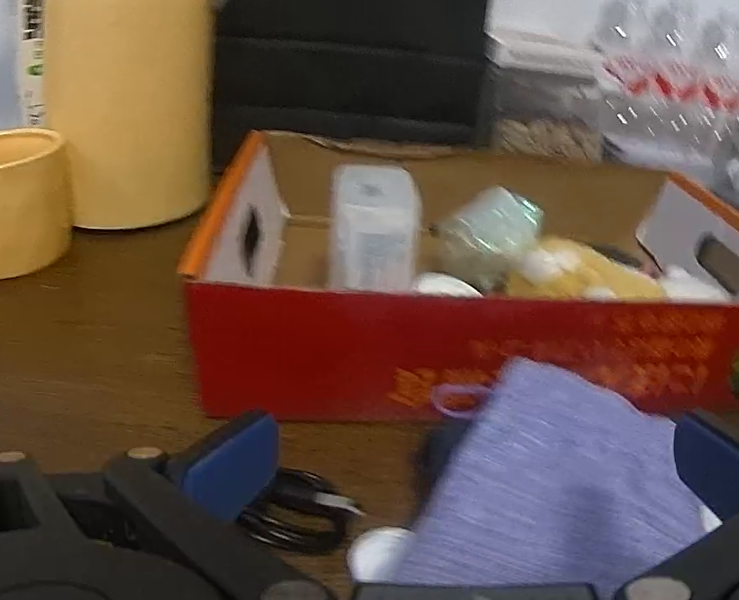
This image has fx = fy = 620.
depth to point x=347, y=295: 24.1 centimetres
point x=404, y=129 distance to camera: 55.3 centimetres
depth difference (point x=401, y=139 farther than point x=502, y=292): 17.7 centimetres
